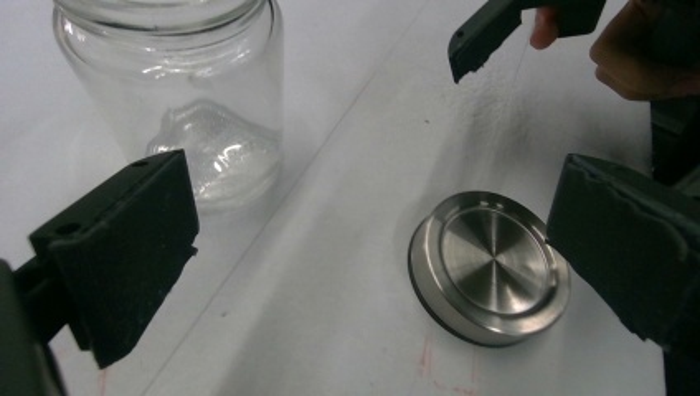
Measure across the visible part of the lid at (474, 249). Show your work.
True size ≈ 6.8 cm
Opposite edges: (445, 200), (526, 336)
Size in pixels = √((526 - 445)² + (336 - 200)²) = 158 px
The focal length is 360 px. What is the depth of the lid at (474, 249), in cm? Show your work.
Distance from the camera = focal length · true size / size in pixels = 360 · 6.8 / 158 = 15.5 cm
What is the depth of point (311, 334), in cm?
15.3
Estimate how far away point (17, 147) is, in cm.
17.7
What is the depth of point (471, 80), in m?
0.27
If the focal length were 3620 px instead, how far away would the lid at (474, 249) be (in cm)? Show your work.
Distance from the camera = focal length · true size / size in pixels = 3620 · 6.8 / 158 = 155.8 cm
